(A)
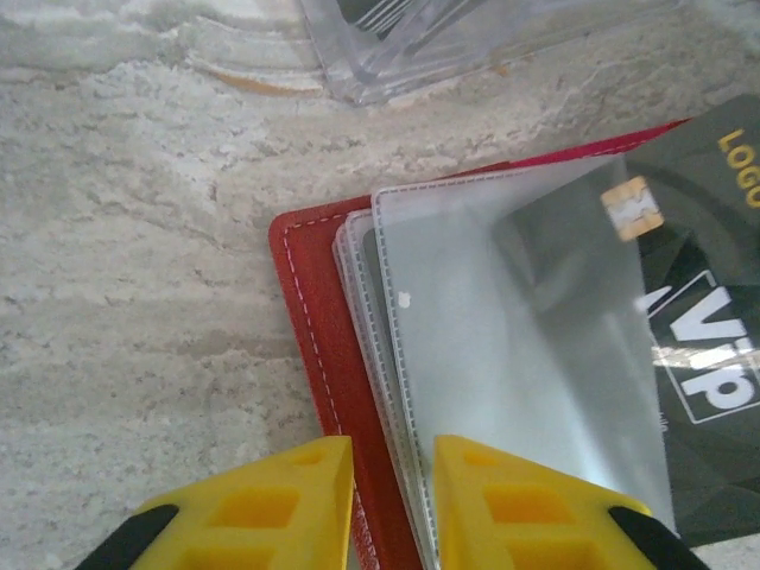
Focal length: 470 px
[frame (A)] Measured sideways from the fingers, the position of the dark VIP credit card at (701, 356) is 6.2 cm right.
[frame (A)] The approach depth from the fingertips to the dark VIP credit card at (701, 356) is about 0.9 cm.
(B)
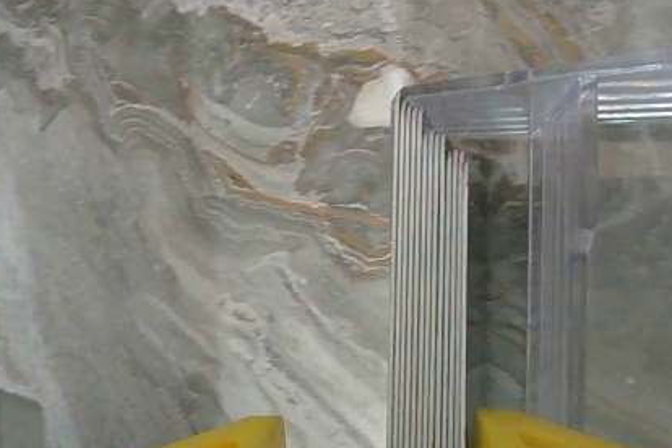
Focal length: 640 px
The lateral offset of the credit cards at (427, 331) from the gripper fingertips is 0.9 cm right.
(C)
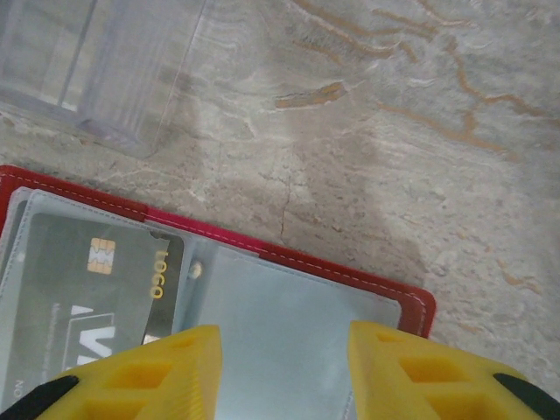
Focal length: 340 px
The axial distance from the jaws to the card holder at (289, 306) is 2.1 cm.
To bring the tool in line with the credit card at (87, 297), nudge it left.
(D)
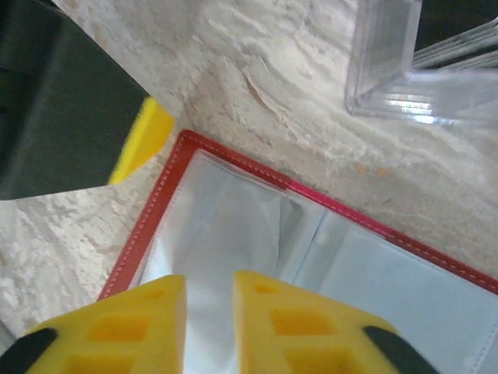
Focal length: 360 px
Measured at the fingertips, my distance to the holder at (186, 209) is 8.2 cm.
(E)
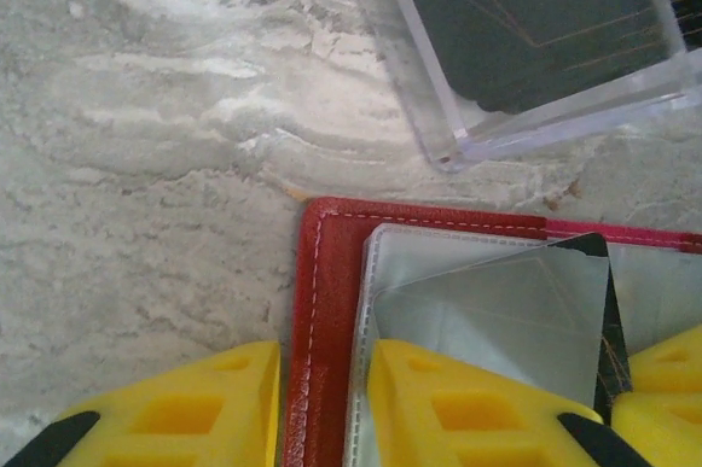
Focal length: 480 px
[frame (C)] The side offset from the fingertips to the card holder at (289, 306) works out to 0.2 cm right.
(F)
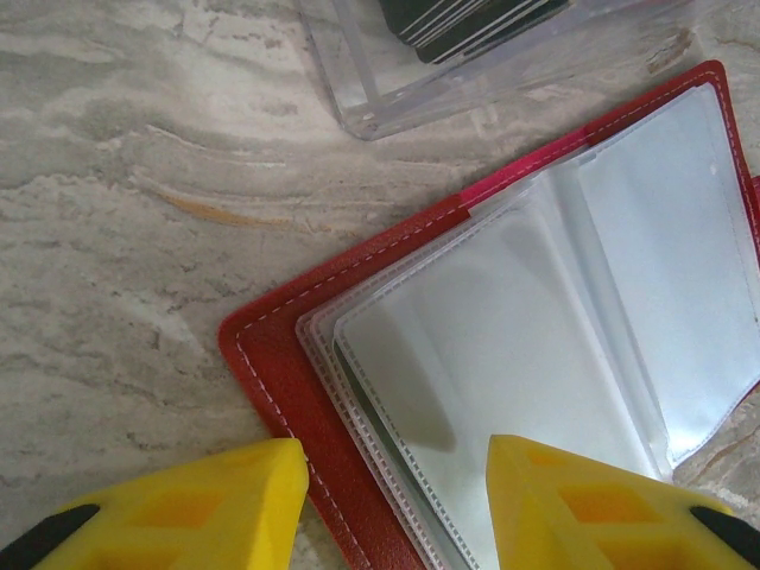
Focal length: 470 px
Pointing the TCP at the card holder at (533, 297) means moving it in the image up.
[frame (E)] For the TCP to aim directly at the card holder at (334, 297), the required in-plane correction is 0.1 cm right and 1.0 cm up.
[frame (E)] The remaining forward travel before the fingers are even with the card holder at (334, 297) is 0.9 cm.
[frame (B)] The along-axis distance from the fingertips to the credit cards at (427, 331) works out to 2.0 cm.
